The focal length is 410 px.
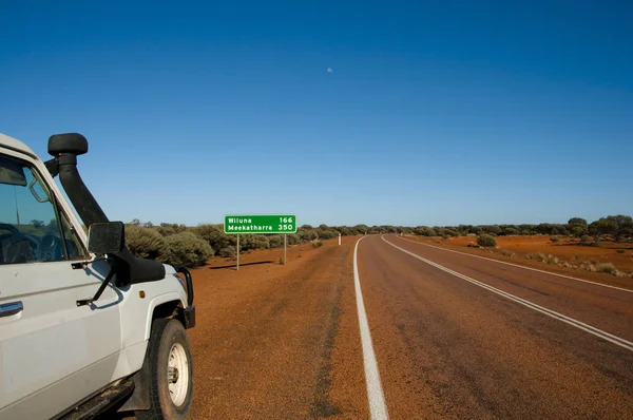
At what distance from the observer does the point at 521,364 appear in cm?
583

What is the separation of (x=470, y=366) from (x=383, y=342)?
1597 mm

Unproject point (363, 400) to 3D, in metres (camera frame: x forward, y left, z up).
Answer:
(4.54, -0.52, -2.12)

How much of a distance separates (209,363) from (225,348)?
2.41ft

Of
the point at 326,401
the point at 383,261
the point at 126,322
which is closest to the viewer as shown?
the point at 126,322

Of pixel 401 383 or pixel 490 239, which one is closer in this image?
pixel 401 383

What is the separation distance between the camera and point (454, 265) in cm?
2119

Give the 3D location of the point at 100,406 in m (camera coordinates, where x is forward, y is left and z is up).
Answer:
(2.94, 1.56, -1.42)

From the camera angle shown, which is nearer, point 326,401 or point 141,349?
point 141,349

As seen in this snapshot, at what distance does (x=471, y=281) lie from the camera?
48.9ft

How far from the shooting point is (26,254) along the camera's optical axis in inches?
111

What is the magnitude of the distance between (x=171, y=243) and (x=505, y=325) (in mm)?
18229

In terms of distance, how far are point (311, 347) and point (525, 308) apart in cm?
617

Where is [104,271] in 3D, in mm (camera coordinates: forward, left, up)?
(3363, 1744, -509)

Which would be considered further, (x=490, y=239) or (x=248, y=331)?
(x=490, y=239)

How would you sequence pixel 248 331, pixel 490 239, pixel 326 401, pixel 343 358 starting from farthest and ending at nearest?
1. pixel 490 239
2. pixel 248 331
3. pixel 343 358
4. pixel 326 401

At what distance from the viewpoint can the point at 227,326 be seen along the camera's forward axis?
8.06 meters

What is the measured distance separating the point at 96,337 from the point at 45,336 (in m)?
0.51

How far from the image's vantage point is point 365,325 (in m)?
8.16

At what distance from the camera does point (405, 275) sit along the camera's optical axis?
53.9 feet

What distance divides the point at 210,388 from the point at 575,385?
14.7ft

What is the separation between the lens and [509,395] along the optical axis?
15.5 ft

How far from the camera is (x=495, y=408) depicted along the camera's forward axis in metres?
4.36
